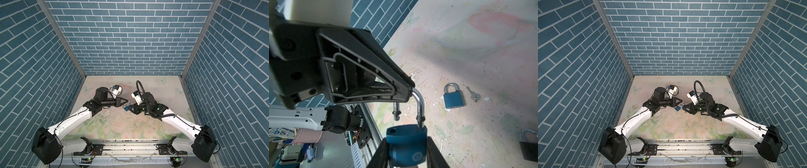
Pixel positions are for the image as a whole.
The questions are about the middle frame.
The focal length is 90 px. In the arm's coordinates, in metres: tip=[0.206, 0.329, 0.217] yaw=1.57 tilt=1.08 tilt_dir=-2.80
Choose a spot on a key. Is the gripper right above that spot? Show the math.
Key: at (473, 94)
Spot straight below the gripper: (446, 143)
Error right in the image: about 0.092 m
Error up in the image: about 0.106 m
Image right, in the arm's axes = (cos(yaw), sin(yaw)) = (cos(1.57), sin(1.57)) = (0.001, 1.000)
Image up, in the arm's axes = (-sin(yaw), cos(yaw)) = (-1.000, 0.001)
Move = error right * image right + error up * image up = 0.092 * (0.001, 1.000) + 0.106 * (-1.000, 0.001) = (-0.106, 0.092) m
New position = tip + move = (0.206, 0.329) + (-0.106, 0.092) = (0.100, 0.421) m
Distance to move = sqrt((-0.106)^2 + 0.092^2) = 0.140 m
Lined up (within 0.02 m)? 0.140 >= 0.02, so no
